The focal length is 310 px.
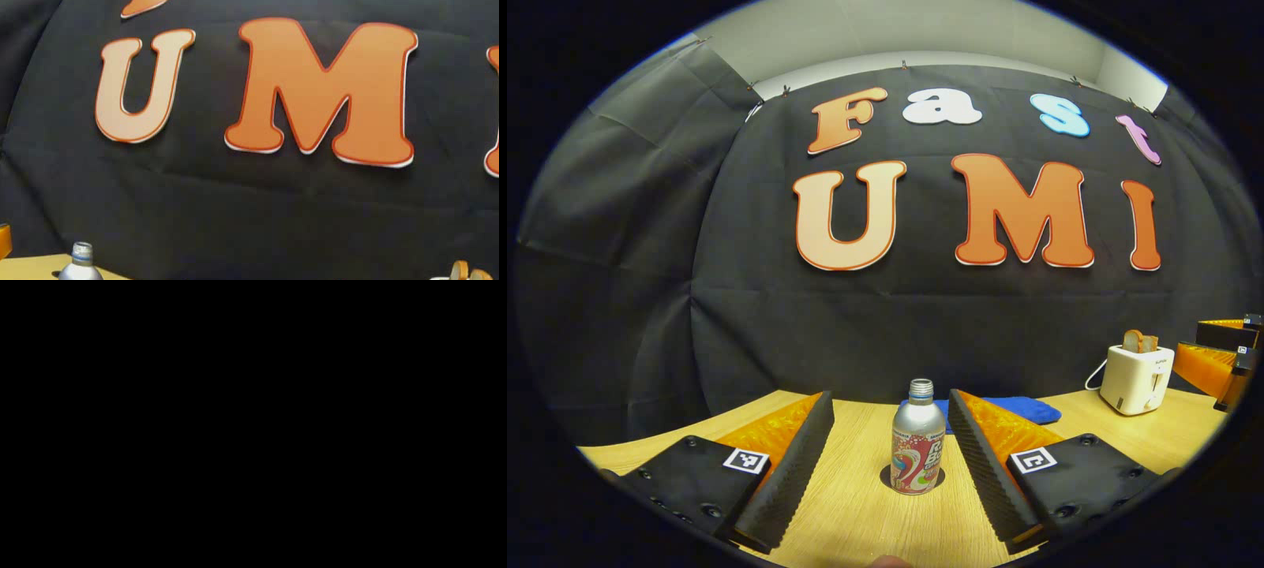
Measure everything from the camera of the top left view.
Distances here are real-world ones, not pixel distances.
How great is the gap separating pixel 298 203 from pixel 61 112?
71.2cm

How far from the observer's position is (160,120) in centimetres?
64.7

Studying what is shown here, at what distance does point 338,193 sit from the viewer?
1.695ft

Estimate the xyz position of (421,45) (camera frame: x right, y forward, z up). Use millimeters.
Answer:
(330, 494, 215)

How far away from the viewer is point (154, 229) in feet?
2.04

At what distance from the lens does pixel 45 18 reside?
88.1 cm

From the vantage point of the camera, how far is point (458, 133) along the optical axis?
449mm

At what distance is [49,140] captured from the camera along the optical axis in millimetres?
746

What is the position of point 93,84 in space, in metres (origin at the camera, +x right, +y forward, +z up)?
(-0.434, 0.748, 0.181)

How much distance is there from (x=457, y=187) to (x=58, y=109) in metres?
1.01

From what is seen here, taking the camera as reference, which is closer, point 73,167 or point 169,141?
point 169,141

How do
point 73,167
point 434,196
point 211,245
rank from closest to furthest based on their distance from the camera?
1. point 434,196
2. point 211,245
3. point 73,167

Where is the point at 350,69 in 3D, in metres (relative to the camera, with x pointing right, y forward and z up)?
(0.189, 0.532, 0.152)

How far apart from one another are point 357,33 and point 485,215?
0.47 m

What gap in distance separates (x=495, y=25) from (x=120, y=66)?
2.961 ft

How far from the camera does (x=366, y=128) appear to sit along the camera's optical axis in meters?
0.51

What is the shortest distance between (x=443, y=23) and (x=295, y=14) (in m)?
0.32

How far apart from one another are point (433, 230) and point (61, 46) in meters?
1.18

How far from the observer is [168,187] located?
0.62 meters

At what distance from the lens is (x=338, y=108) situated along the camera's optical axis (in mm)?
530

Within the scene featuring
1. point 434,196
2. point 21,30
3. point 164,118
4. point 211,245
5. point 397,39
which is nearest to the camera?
point 434,196

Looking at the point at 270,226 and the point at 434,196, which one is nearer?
the point at 434,196

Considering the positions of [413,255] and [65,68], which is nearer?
[413,255]
